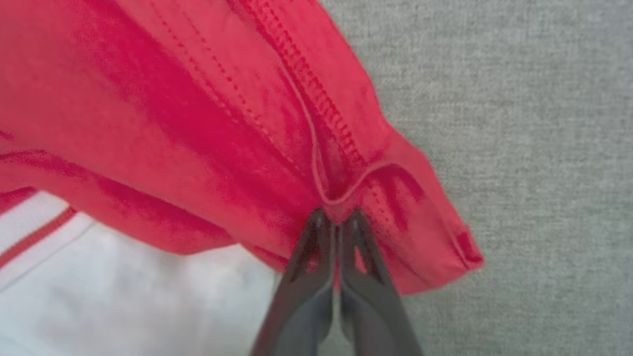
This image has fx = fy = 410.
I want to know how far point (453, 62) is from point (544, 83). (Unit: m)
About 0.025 meters, straight-line.

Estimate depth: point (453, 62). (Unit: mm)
The camera is 109 millimeters from point (453, 62).

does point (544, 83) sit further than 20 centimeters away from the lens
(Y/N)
N

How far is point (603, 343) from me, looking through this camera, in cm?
11.7 centimeters, roughly.

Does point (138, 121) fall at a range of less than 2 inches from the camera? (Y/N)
N

